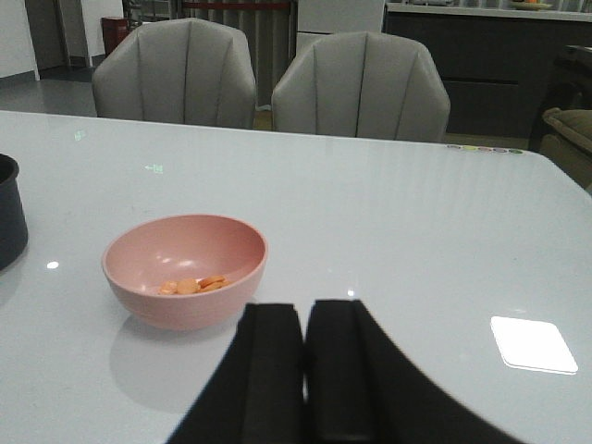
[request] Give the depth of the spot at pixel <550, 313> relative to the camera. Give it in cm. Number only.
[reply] 42.3
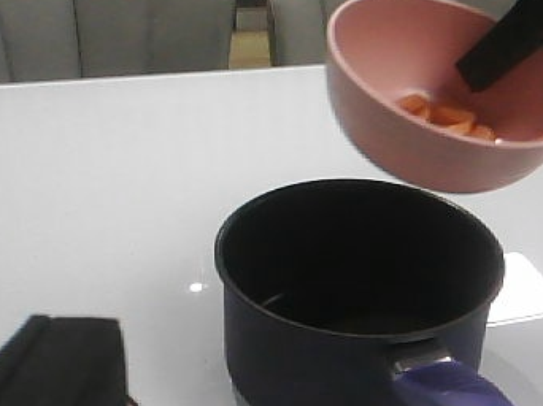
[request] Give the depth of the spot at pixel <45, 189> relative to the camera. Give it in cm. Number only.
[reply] 69.3
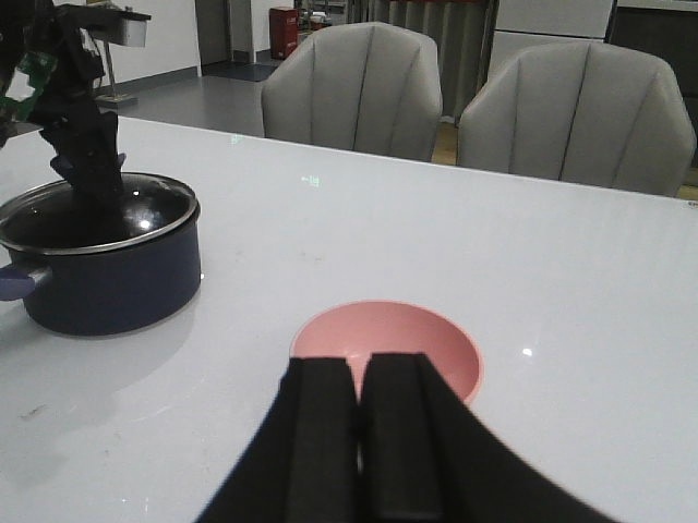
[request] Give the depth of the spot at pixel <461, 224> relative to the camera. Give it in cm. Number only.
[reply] 71.1
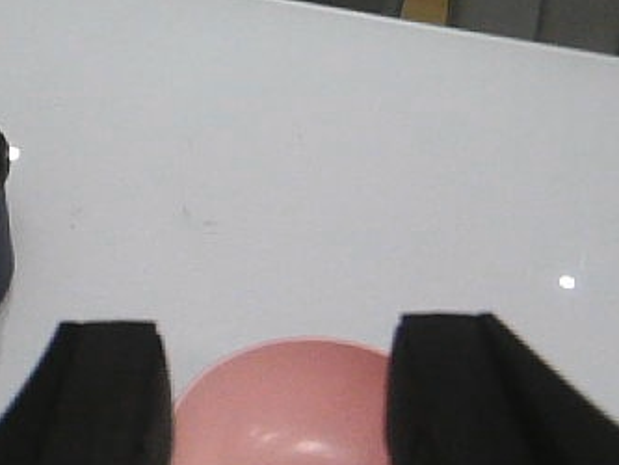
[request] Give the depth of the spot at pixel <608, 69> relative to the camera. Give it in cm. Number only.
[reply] 84.6
